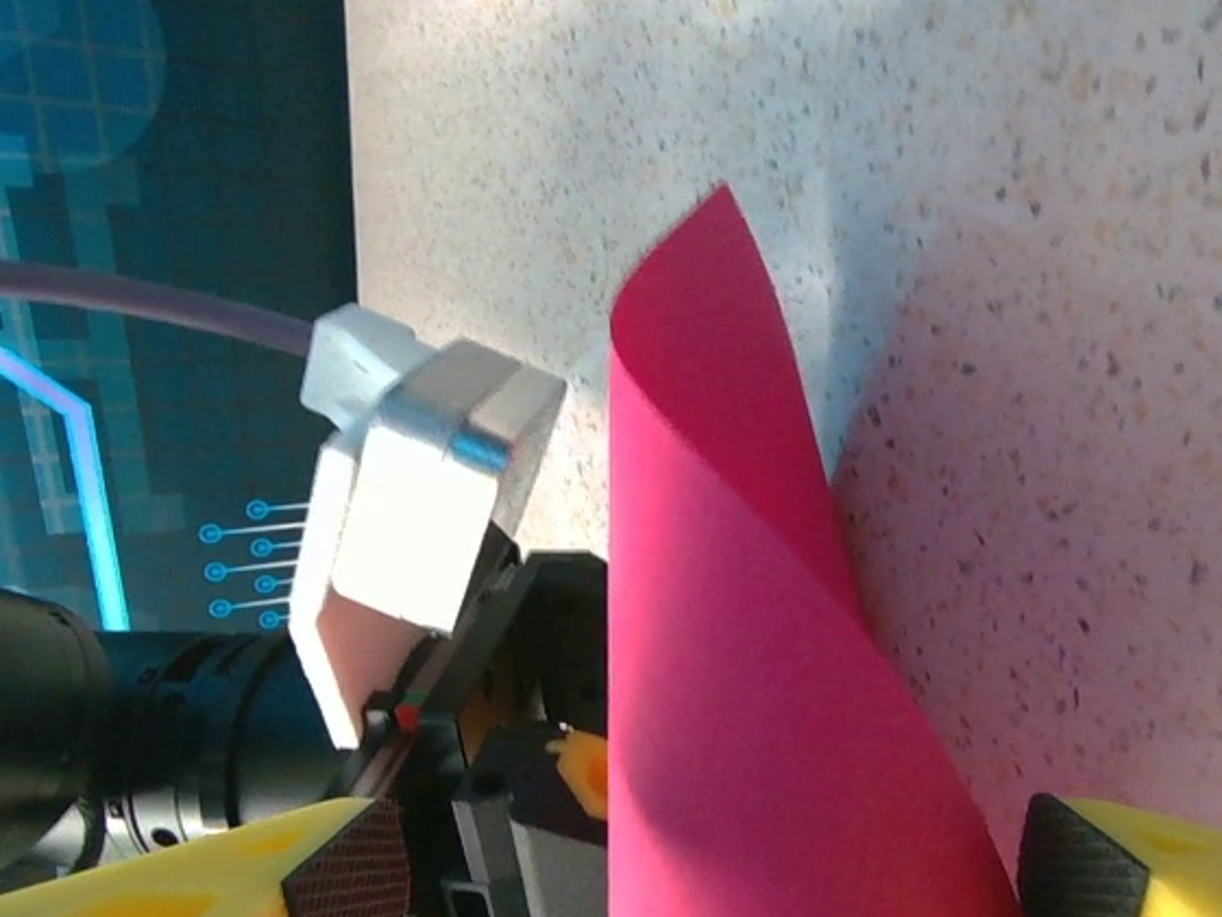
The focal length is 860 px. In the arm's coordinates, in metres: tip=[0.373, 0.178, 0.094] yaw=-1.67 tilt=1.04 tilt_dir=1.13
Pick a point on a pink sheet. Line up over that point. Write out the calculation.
Pink sheet: pixel (811, 878)
Spot straight below the gripper: (790, 813)
Error right in the image ≈ 0.002 m
Error up in the image ≈ -0.008 m
Image right, in the arm's axes = (cos(yaw), sin(yaw)) = (cos(-1.67), sin(-1.67)) = (-0.099, -0.995)
Image up, in the arm's axes = (-sin(yaw), cos(yaw)) = (0.995, -0.099)
Move = error right * image right + error up * image up = 0.002 * (-0.099, -0.995) + (-0.008) * (0.995, -0.099) = (-0.008, -0.001) m
Target = tip + move = (0.373, 0.178) + (-0.008, -0.001) = (0.365, 0.177) m
Length of the move = sqrt((-0.008)^2 + (-0.001)^2) = 0.008 m
Lined up before the move (within 0.02 m)? 0.008 < 0.02, so yes
